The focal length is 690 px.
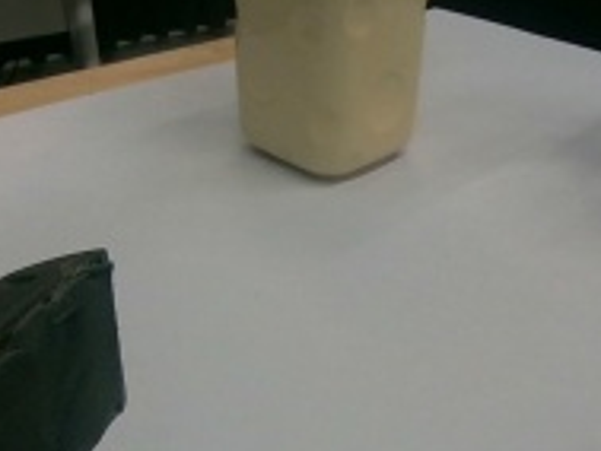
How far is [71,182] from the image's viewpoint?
0.377 metres

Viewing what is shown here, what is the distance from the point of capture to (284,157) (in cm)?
38.8

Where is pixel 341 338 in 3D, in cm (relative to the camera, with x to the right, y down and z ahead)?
(1.7, 4.4, 26.9)

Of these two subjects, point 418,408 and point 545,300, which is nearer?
point 418,408

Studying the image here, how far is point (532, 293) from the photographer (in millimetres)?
294

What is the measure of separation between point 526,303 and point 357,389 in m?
0.093

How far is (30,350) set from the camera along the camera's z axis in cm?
7.2

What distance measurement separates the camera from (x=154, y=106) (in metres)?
0.467

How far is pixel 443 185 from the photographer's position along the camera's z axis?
0.381 m

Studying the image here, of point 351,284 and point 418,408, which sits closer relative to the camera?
point 418,408

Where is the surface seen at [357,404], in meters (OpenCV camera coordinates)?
(0.020, 0.063, 0.239)

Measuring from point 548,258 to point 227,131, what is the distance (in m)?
0.212

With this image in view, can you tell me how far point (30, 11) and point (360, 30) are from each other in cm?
164.9

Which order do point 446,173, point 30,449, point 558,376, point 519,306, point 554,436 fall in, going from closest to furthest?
1. point 30,449
2. point 554,436
3. point 558,376
4. point 519,306
5. point 446,173

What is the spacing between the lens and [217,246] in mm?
325

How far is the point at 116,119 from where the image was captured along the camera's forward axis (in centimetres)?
44.9

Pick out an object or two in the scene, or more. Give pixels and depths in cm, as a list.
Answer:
- cup (332,55): 34.2 cm

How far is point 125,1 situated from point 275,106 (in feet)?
6.998
